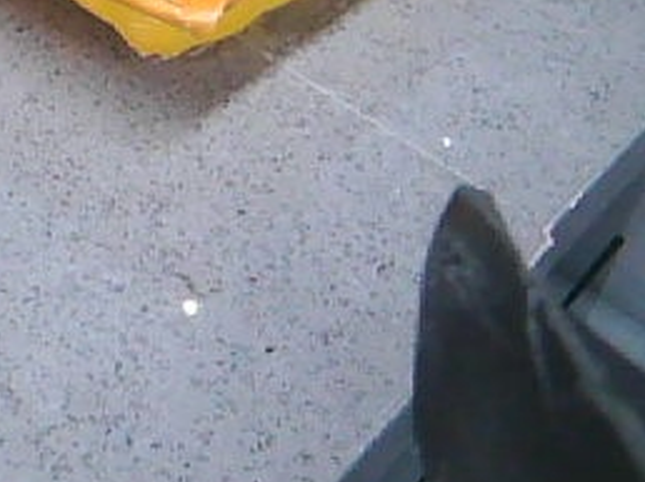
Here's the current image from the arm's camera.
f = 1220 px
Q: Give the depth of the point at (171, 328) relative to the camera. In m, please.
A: 0.374 m
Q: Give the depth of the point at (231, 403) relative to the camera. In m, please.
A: 0.361 m
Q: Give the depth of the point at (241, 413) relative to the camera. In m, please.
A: 0.359 m
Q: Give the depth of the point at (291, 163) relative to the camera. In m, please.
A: 0.425 m
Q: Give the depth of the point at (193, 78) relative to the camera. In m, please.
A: 0.446 m
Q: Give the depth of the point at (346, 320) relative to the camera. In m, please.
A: 0.386 m
